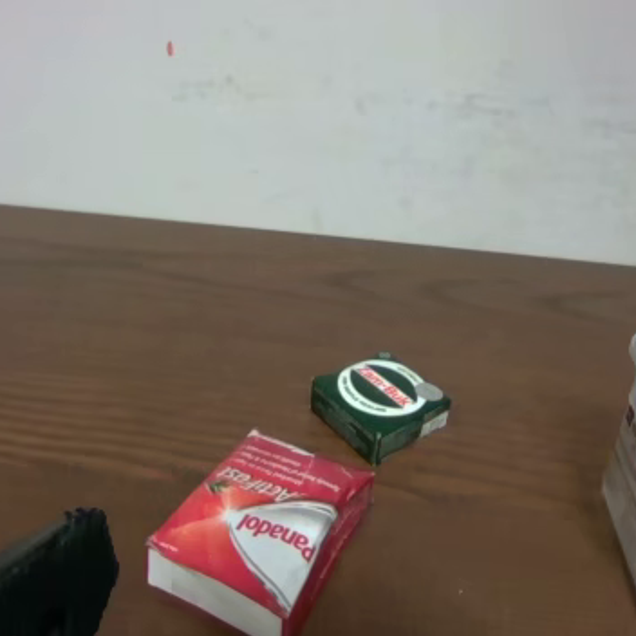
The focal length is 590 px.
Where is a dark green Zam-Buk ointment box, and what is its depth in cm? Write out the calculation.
Location: (380, 405)
Endpoints: (343, 369), (417, 438)
Apparent span = √((417 − 343)² + (438 − 369)²) = 101 px
Actual span ≈ 6.2 cm
Distance = focal length × actual span / apparent span = 590 × 6.2 / 101 = 36.2 cm
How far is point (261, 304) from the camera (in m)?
0.49
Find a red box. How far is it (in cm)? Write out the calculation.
Location: (248, 544)
Endpoints: (211, 613), (296, 448)
Apparent span = √((296 − 211)² + (613 − 448)²) = 186 px
Actual span ≈ 8.2 cm
Distance = focal length × actual span / apparent span = 590 × 8.2 / 186 = 26.0 cm
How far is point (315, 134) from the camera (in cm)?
56.6
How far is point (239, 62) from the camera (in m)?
0.53
